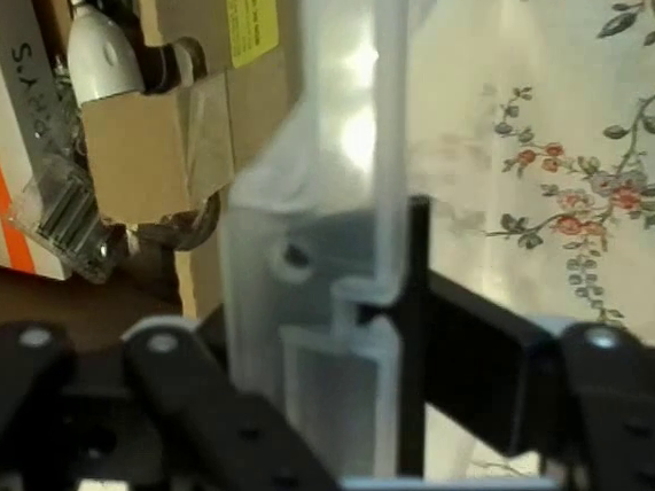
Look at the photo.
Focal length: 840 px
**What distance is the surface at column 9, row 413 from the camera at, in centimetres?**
10.1

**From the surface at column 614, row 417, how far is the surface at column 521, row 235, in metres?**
0.315

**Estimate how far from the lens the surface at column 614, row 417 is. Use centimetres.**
10.7

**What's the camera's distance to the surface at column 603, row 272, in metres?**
0.413

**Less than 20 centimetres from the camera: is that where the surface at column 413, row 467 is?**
Yes

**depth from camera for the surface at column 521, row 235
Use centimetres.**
41.6

